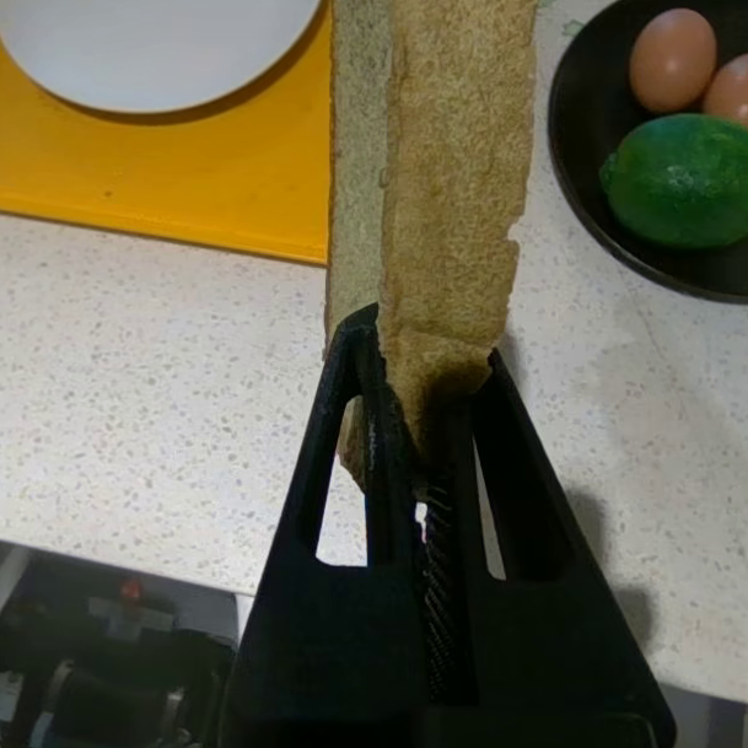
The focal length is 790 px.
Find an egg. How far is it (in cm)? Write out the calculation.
Position in the image: (676, 43)
Opposite edges: (629, 61), (715, 61)
Size in pixels = 715 - 629 = 86 px
True size: about 4.3 cm
Depth = focal length * true size / size in pixels = 790 * 4.3 / 86 = 39.5 cm
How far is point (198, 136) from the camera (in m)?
0.46
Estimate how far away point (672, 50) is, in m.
0.41
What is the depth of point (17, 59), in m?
0.46
